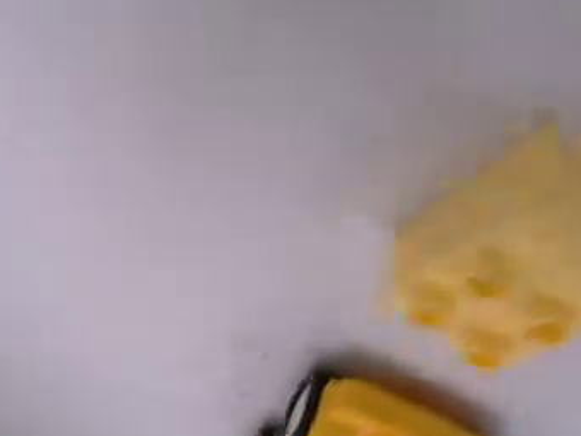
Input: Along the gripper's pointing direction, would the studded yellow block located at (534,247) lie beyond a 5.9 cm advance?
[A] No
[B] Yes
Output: A
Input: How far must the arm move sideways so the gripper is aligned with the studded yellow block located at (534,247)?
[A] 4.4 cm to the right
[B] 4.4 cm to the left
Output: A
